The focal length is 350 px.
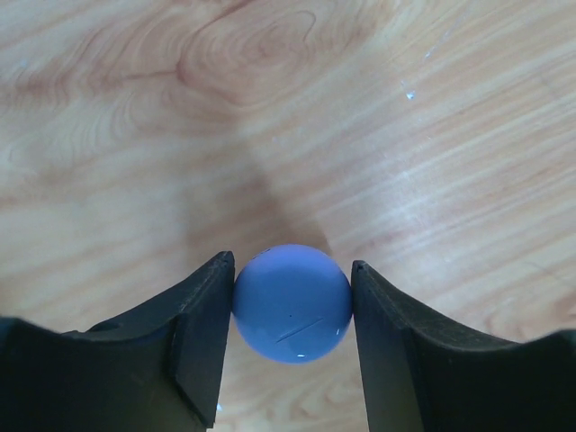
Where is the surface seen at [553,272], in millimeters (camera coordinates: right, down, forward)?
(139, 28, 185)

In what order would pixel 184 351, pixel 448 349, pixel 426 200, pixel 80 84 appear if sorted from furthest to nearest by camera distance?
pixel 426 200
pixel 80 84
pixel 184 351
pixel 448 349

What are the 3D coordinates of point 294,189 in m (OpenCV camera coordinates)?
(0.001, -0.014, 0.163)

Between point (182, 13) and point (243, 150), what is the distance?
6.1 centimetres

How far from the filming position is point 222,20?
145 mm

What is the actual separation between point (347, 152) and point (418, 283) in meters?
0.077

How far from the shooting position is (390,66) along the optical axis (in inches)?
6.11

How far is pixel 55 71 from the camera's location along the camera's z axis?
14.4cm

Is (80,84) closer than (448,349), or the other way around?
(448,349)

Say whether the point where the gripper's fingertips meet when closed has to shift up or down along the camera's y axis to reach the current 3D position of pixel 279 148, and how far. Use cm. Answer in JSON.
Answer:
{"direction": "up", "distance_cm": 5.0}

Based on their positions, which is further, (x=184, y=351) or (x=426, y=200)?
(x=426, y=200)

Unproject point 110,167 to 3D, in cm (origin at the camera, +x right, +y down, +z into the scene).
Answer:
(-8.1, -2.3, 15.4)

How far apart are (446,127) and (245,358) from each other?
0.494 feet

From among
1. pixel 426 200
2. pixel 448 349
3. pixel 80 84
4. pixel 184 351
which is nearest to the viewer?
pixel 448 349

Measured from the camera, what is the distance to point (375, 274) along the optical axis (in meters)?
0.118

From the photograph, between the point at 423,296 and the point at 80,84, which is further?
the point at 423,296

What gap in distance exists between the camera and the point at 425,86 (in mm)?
159

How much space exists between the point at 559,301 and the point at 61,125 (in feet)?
0.859

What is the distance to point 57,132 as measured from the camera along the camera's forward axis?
0.149 meters

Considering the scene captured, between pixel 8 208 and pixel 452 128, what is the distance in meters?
0.204

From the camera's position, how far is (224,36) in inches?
5.78

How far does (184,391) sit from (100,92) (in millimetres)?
127

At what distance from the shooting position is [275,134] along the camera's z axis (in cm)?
15.7

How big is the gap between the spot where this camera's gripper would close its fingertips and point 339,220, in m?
0.035

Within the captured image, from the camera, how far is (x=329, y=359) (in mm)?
184

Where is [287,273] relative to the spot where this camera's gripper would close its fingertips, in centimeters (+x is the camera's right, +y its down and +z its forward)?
(-0.1, 0.1, -2.0)

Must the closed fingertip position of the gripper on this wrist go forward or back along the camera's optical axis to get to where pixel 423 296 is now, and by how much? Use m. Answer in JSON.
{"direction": "forward", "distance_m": 0.032}
